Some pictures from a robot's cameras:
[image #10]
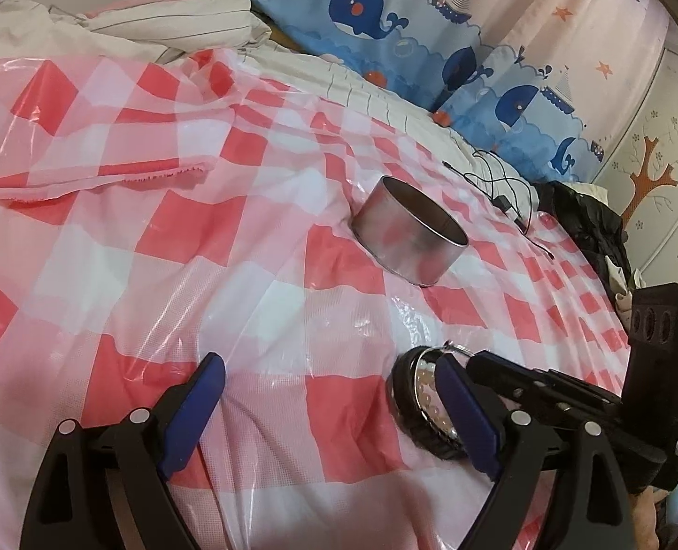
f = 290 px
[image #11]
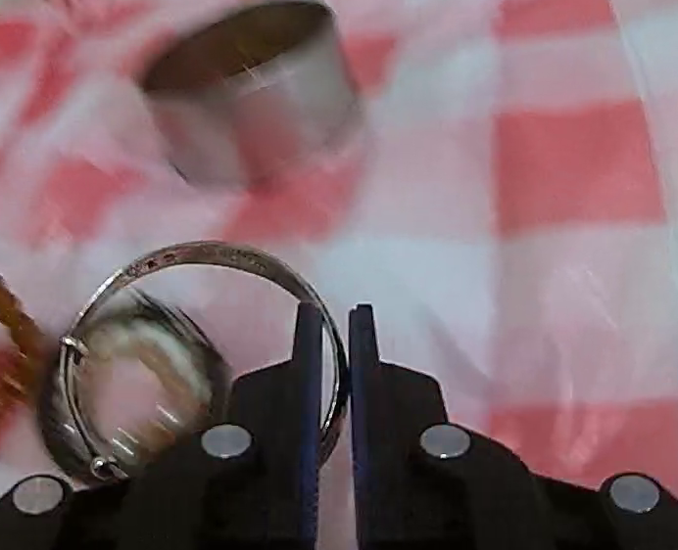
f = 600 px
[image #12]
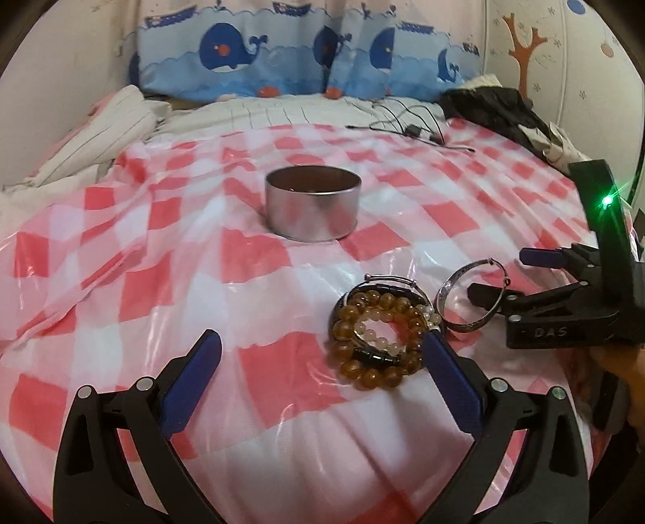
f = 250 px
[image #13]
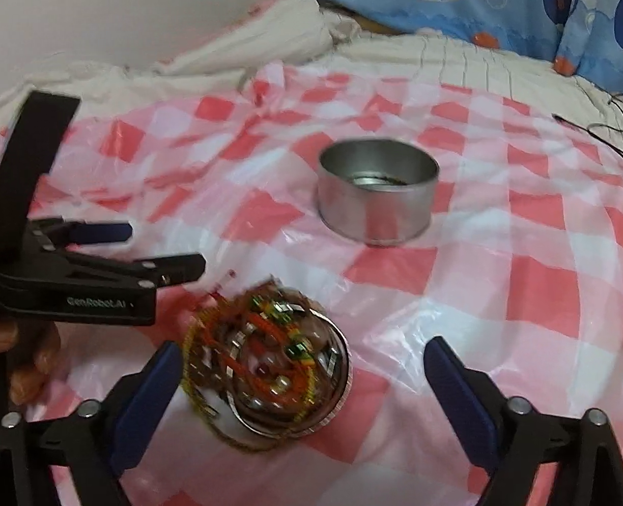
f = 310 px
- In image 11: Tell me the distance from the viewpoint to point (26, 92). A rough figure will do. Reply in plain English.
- Seen from the camera, point (26, 92) lies at a depth of 36cm.
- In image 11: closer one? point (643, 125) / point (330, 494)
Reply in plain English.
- Weighing point (643, 125) against point (330, 494) for camera distance, the nearer is point (330, 494).
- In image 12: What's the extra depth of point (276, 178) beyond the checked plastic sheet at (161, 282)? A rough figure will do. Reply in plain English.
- Measured from the camera, point (276, 178) sits behind the checked plastic sheet at (161, 282) by 10cm.
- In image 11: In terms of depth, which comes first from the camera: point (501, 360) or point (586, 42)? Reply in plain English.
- Comparing how far point (501, 360) and point (586, 42) are from the camera, the nearer is point (501, 360).
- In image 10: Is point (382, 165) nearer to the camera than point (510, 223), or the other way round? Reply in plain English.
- For point (510, 223) versus point (382, 165), closer to the camera is point (382, 165).
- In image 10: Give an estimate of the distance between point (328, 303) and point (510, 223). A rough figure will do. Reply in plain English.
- Measured in 3D, the distance from point (328, 303) to point (510, 223) is 51cm.
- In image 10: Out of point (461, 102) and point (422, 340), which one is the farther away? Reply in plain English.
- Checking point (461, 102) against point (422, 340), the farther from the camera turns out to be point (461, 102).
